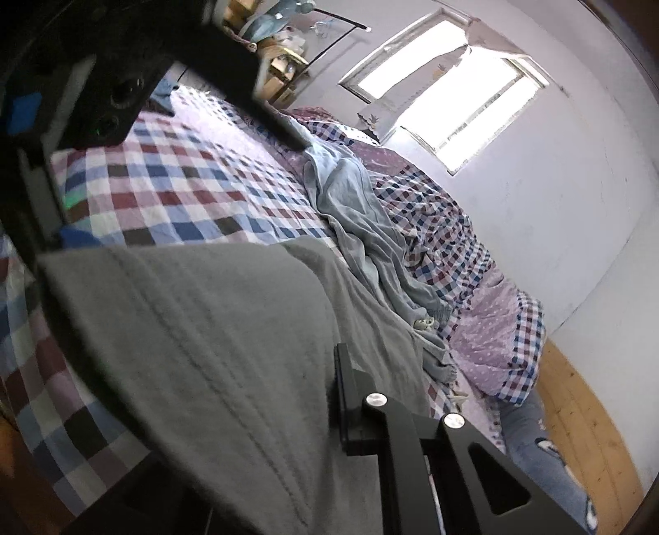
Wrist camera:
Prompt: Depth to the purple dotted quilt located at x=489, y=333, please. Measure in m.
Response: 0.692m

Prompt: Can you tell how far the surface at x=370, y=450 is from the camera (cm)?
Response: 6.9cm

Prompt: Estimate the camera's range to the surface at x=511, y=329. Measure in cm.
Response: 67.1cm

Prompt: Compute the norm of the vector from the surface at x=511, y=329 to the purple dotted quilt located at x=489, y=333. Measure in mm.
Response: 89mm

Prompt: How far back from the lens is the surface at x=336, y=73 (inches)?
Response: 47.6in

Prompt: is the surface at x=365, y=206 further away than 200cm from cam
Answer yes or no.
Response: no

